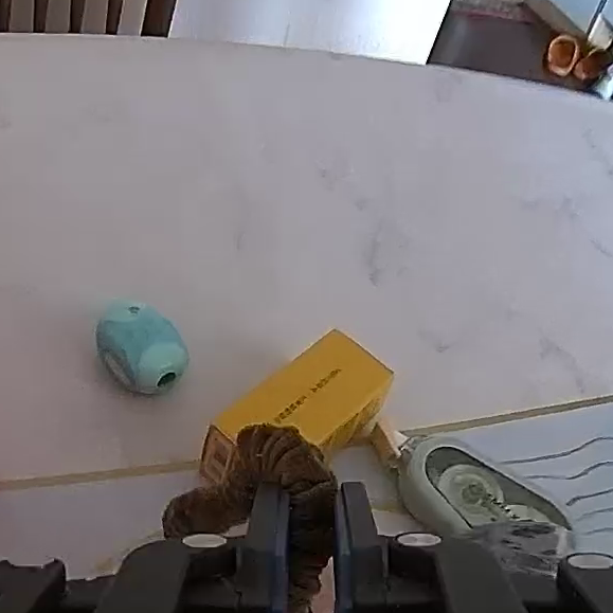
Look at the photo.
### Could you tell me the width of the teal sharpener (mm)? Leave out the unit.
38

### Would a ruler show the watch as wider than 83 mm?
not in frame

